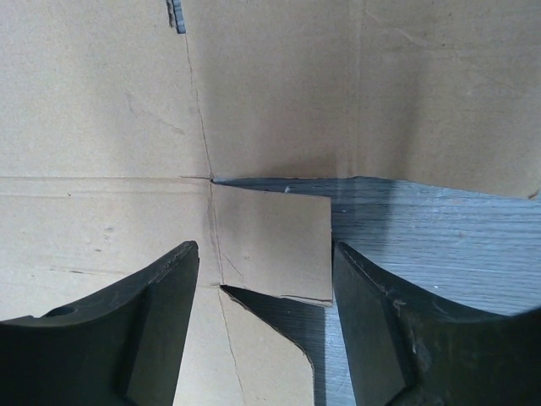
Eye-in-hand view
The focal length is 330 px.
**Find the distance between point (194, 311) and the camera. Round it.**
8 in

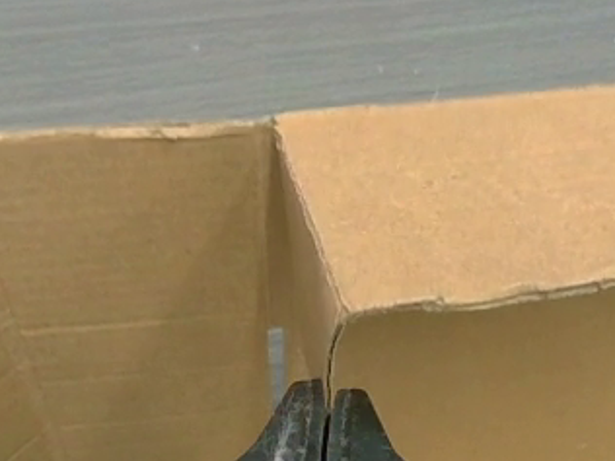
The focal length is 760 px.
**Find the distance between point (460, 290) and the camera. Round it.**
5 in

